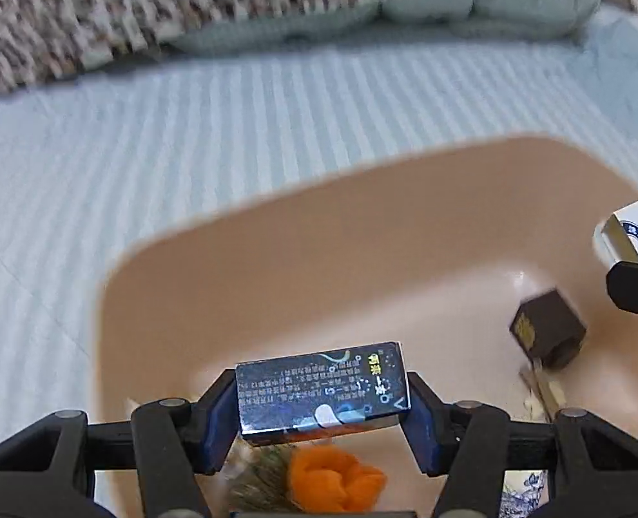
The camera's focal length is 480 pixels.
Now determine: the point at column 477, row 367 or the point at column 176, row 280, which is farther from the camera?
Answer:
The point at column 477, row 367
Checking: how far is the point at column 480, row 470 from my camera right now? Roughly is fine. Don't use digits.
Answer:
Three inches
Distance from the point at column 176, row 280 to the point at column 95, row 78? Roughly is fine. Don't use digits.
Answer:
Eighteen inches
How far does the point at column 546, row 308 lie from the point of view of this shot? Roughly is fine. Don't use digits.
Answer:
Eleven inches
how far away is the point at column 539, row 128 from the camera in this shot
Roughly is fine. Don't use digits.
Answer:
Eighteen inches
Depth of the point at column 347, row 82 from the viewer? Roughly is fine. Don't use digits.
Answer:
Twenty-one inches
